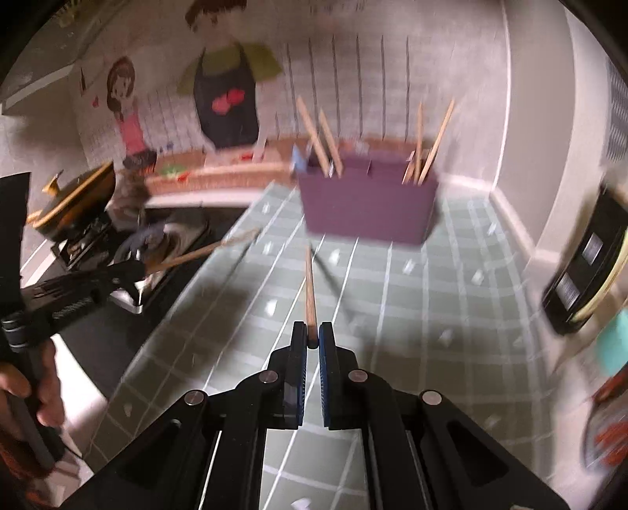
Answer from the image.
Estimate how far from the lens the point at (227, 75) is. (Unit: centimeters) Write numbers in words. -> Thirty-five centimetres.
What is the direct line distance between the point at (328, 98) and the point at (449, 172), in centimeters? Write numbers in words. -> Twenty-six centimetres.
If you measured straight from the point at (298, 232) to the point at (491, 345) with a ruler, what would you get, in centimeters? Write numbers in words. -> Thirty-one centimetres.
